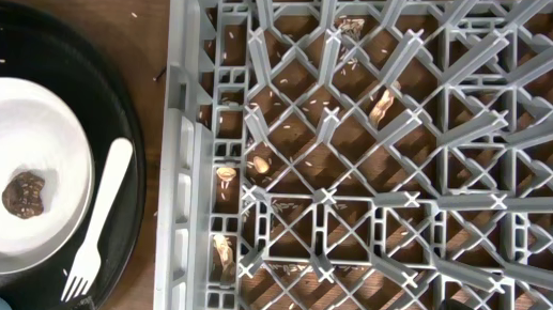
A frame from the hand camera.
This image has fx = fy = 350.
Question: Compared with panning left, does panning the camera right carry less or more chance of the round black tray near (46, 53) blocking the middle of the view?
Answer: less

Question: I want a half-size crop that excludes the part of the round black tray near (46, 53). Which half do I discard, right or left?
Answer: left

